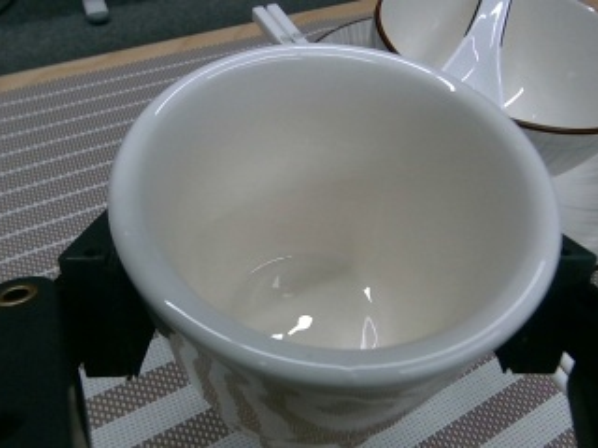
> How far into the scene is point (150, 385), counting from the camera (inches)?
~6.0 in
> How much distance separates the camera from point (73, 264) (inches)?
~2.7 in
> camera to point (529, 105) distance pls
(in inches)
~8.0 in
> Need depth of point (197, 422) from the camera. (in inches)
~5.8 in
> distance from camera to point (129, 223) (inches)?
~2.7 in
> So how far away from us is point (144, 419) in this picture (inches)?
~5.8 in
> Measure point (595, 210) to point (129, 223), straight line. (in inches)
~8.6 in
> How far from point (144, 419) is point (150, 385) (inches)?
~0.5 in
